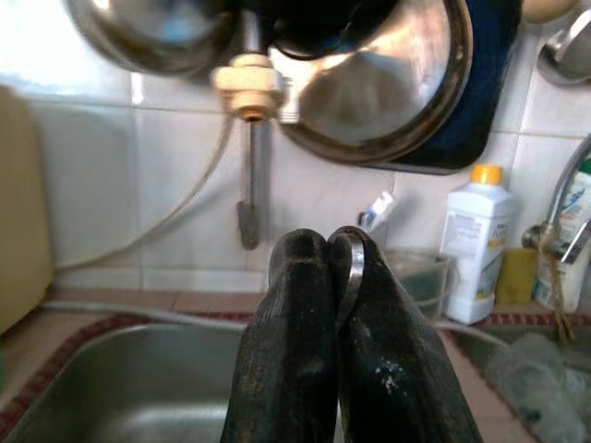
<question>Depth order question: does the surface at (310, 275) come after the surface at (105, 85) going away from the camera?</question>
<answer>No.</answer>
<question>Is it the surface at (385, 266) or the surface at (425, 249) that's farther from the camera?</question>
<answer>The surface at (425, 249) is more distant.</answer>
<question>Give the depth of the surface at (117, 170) relative to the camera. Round it.</question>
<answer>Its depth is about 52 cm.</answer>
<question>Find the depth of the surface at (322, 299). Round it.</question>
<answer>It's about 7 cm away.</answer>
<question>What's the camera depth reading for the surface at (91, 267)? Round it.</question>
<answer>It's roughly 55 cm from the lens.</answer>
